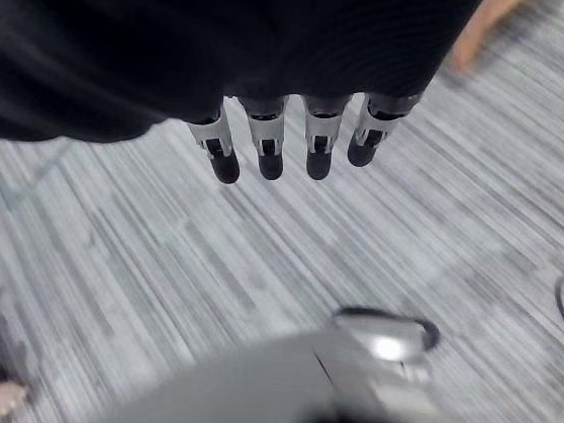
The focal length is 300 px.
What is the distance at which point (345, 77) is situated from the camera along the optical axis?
8.4 centimetres

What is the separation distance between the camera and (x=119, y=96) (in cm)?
6.3

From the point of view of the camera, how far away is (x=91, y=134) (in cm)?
7.2

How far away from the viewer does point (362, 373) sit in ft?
0.90

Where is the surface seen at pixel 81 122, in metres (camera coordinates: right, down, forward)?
(-0.043, -0.019, 0.068)

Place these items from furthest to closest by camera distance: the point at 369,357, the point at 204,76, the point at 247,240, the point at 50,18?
the point at 247,240 > the point at 369,357 > the point at 204,76 > the point at 50,18

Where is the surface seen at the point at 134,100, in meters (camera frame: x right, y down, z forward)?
(-0.031, -0.023, 0.066)

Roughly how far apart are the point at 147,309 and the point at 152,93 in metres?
0.69

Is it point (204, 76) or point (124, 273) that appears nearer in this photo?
point (204, 76)

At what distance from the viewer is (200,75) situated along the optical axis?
0.07 m

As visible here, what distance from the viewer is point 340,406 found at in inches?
10.32

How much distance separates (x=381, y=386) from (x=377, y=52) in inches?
10.97

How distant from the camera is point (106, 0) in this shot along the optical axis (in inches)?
1.99

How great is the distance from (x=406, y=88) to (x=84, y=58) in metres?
0.08

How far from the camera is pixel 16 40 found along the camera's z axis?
5.1cm

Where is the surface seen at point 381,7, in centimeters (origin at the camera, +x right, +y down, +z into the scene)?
(2.0, -4.0, 6.4)

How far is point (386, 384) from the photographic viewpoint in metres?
0.26

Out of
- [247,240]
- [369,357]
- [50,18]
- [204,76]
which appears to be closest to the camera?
[50,18]

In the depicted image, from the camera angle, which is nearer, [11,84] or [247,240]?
[11,84]

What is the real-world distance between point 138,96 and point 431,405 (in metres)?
0.30

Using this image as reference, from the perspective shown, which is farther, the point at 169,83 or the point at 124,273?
the point at 124,273
